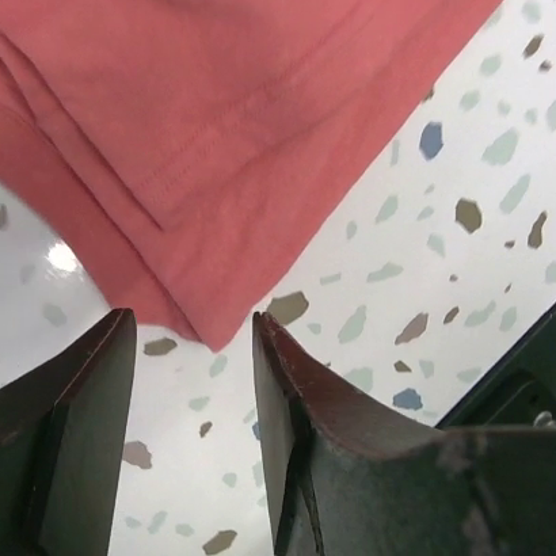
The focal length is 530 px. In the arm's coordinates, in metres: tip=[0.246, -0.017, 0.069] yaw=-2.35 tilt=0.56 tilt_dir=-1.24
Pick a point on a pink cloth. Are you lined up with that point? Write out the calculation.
Pink cloth: pixel (186, 68)
Spot straight below the gripper: (155, 245)
Error right in the image ≈ 0.013 m
Error up in the image ≈ 0.065 m
Image right, in the arm's axes = (cos(yaw), sin(yaw)) = (cos(-2.35), sin(-2.35)) = (-0.703, -0.711)
Image up, in the arm's axes = (-sin(yaw), cos(yaw)) = (0.711, -0.703)
Move = error right · image right + error up · image up = 0.013 · (-0.703, -0.711) + 0.065 · (0.711, -0.703) = (0.037, -0.055) m
Target = tip + move = (0.246, -0.017) + (0.037, -0.055) = (0.283, -0.072) m
Length of the move = √(0.037² + (-0.055)²) = 0.066 m
Lined up (within 0.02 m)? 0.066 ≥ 0.02, so no
